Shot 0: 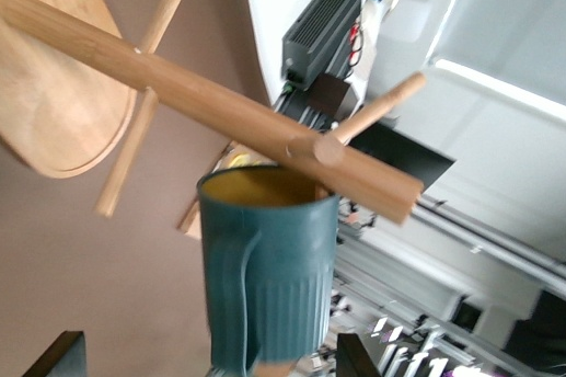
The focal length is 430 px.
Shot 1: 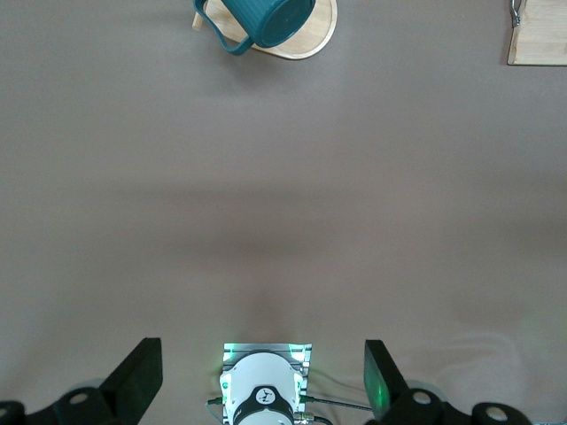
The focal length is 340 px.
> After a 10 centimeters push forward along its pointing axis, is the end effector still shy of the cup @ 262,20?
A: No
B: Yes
B: Yes
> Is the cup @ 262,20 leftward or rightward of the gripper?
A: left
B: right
A: left
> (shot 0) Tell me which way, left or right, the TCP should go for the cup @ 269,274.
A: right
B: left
A: right
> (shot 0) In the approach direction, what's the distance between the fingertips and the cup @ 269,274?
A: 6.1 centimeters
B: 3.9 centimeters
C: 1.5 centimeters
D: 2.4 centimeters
B: 3.9 centimeters
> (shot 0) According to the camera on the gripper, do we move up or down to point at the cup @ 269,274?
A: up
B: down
A: up
